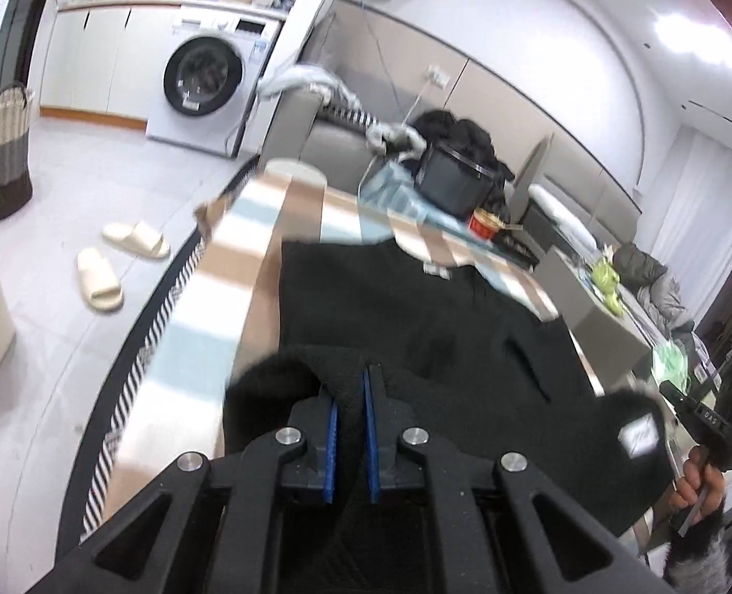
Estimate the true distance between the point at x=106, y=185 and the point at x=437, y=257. approximately 1526 mm
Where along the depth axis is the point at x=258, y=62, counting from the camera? approximately 1396 mm
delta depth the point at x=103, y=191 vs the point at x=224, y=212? approximately 493 mm
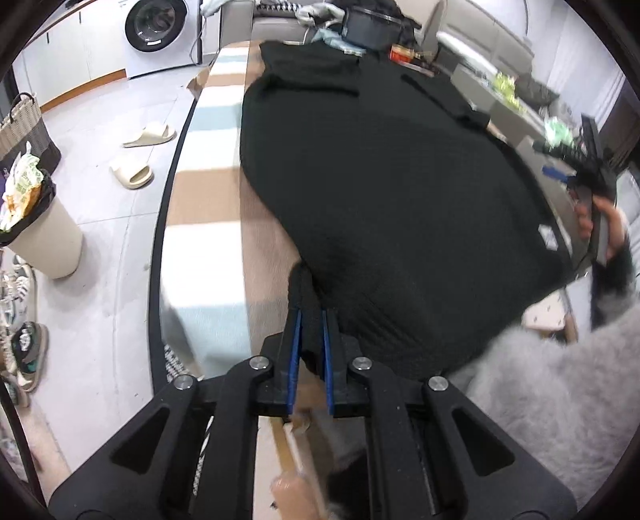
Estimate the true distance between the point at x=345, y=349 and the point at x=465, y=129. approximately 555 mm
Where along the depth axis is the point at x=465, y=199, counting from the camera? approximately 276 mm
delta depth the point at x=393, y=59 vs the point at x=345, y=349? approximately 807 mm
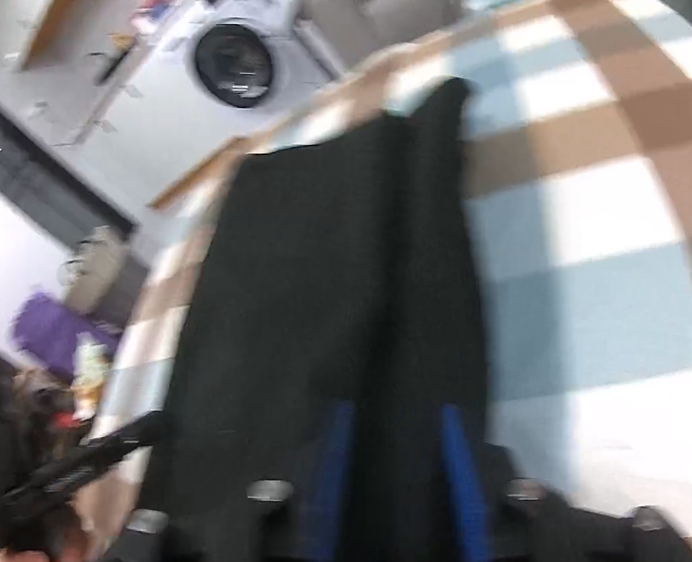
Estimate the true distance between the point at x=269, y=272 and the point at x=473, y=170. approximately 151 mm
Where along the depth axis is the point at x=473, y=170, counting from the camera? approximately 263 mm
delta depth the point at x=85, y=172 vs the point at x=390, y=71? approximately 2238 mm
